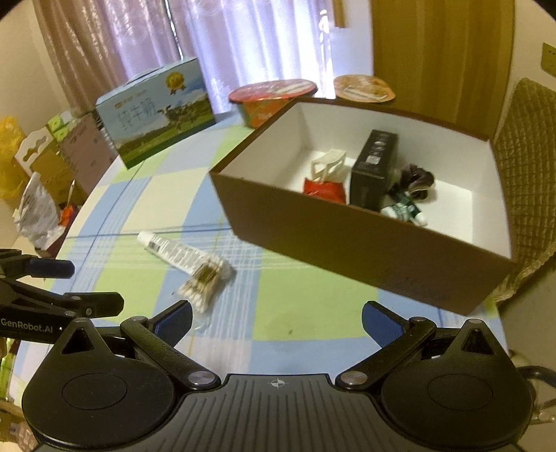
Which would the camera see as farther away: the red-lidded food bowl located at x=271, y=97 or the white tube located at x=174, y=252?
The red-lidded food bowl.
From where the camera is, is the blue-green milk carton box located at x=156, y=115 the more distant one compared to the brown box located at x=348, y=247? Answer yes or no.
Yes.
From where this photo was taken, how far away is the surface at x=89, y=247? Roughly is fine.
0.42 meters.
